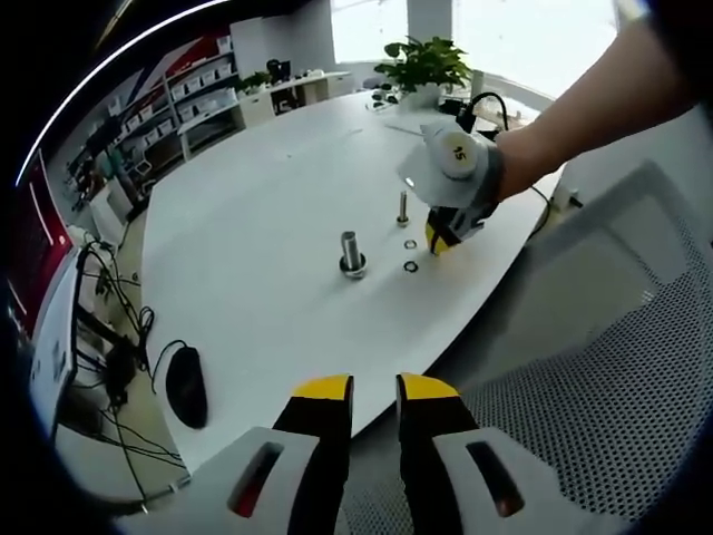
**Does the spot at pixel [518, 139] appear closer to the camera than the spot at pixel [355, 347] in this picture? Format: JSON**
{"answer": true}

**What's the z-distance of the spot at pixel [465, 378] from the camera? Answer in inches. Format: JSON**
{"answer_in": 9.0}

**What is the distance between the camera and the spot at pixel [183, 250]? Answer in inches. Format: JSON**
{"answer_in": 14.9}

